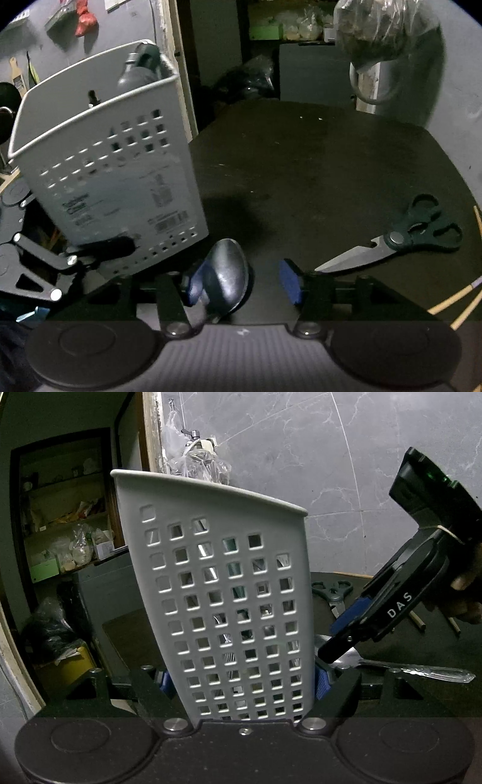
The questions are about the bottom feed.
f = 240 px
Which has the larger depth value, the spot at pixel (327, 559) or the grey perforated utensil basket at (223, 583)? spot at pixel (327, 559)
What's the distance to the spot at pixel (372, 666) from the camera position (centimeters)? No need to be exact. 20
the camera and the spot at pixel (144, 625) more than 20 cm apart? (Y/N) Y
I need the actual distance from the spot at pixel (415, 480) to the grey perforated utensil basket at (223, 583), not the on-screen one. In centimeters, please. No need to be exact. 17
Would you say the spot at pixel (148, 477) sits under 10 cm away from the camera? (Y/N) Y
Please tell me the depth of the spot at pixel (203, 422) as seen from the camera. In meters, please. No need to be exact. 0.72
